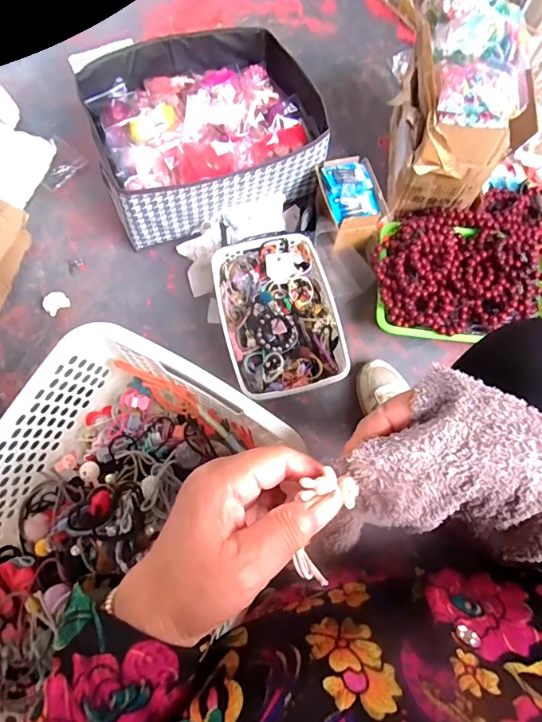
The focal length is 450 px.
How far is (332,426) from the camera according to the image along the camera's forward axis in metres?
0.828

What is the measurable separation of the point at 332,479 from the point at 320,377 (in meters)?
0.562

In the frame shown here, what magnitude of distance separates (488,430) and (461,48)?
75.8cm

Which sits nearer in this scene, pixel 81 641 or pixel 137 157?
pixel 81 641

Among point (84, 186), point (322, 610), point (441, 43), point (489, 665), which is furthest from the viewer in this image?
point (84, 186)

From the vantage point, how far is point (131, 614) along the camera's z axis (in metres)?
0.208

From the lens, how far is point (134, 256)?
0.917 m

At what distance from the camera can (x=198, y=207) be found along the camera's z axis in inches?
32.70

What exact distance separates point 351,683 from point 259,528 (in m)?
0.077

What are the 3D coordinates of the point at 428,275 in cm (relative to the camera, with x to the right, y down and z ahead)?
(28.3, -15.4, 80.5)

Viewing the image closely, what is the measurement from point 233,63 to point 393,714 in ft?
3.614

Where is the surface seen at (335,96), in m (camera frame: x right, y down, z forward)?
(0.156, -0.642, 1.088)

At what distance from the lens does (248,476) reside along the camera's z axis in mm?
226

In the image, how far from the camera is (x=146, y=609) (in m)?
0.206

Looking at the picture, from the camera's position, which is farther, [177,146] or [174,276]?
[174,276]

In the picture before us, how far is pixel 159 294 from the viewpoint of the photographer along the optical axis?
0.899 m

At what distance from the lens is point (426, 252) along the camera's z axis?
82.2 cm

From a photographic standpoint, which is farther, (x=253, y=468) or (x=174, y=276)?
(x=174, y=276)

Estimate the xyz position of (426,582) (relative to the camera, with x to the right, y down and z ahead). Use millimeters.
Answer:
(85, 122, 247)

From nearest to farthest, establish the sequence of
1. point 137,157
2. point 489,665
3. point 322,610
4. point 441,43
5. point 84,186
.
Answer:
point 489,665 < point 322,610 < point 441,43 < point 137,157 < point 84,186

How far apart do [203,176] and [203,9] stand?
0.692 meters

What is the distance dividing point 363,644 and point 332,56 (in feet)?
4.236

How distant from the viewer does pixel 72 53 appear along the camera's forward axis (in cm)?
110.8
